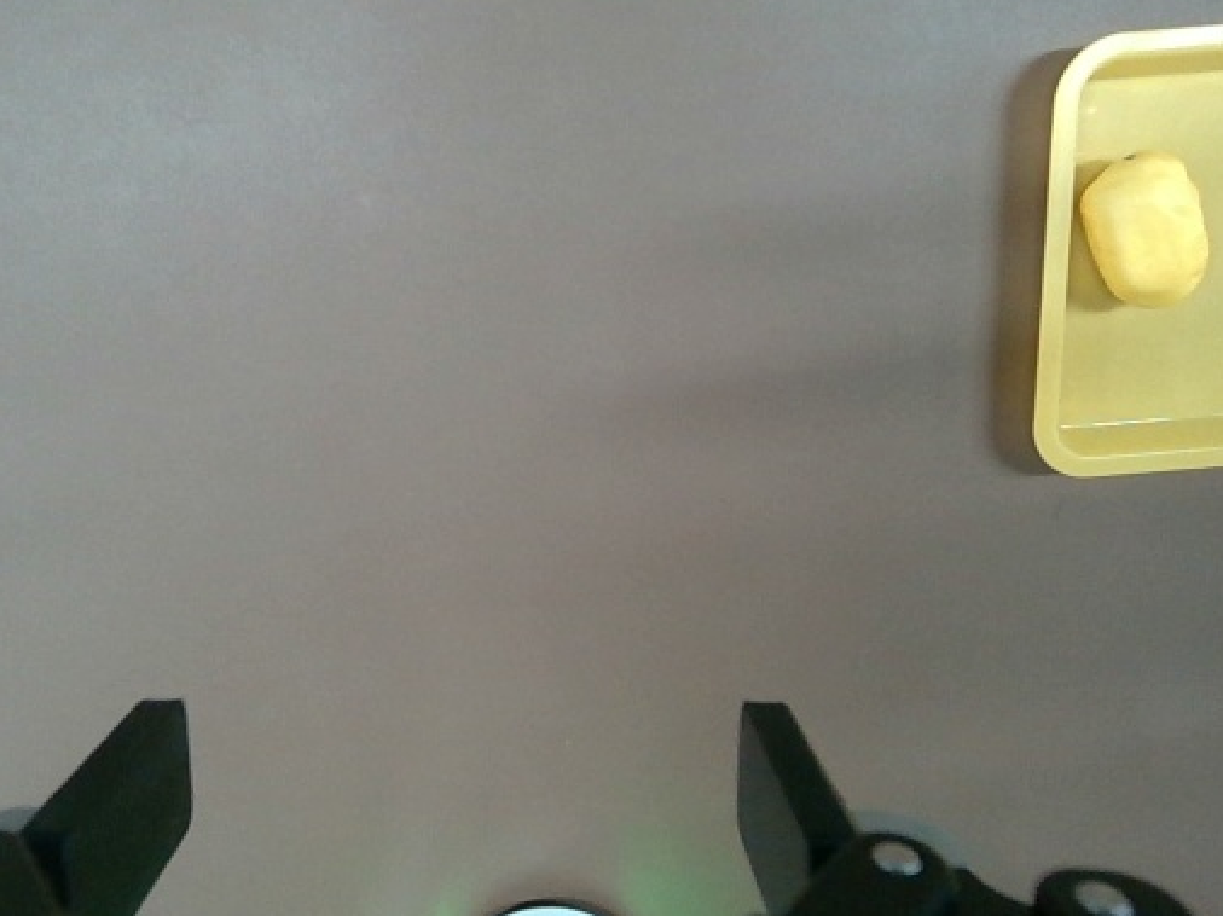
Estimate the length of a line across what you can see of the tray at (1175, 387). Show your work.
Real size ≈ 26.1 cm
Edge pixels: (1162, 30), (1162, 470)
Size in pixels = 470 − 30 = 440 px
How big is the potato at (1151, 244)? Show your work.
Real size ≈ 8.7 cm
Edge pixels: (1124, 160), (1171, 302)
Size in pixels = √((1171 − 1124)² + (302 − 160)²) = 150 px
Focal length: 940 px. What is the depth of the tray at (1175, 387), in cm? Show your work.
Distance = focal length × real size ÷ size in pixels = 940 × 26.1 ÷ 440 = 55.8 cm
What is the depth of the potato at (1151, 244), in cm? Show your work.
Distance = focal length × real size ÷ size in pixels = 940 × 8.7 ÷ 150 = 54.5 cm
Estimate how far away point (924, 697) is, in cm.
63.8
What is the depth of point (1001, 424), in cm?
59.1
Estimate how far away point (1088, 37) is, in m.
0.535
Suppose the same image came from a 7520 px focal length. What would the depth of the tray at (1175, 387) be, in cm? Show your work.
Distance = focal length × real size ÷ size in pixels = 7520 × 26.1 ÷ 440 = 446.1 cm
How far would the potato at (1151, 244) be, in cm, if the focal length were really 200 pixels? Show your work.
Distance = focal length × real size ÷ size in pixels = 200 × 8.7 ÷ 150 = 11.6 cm
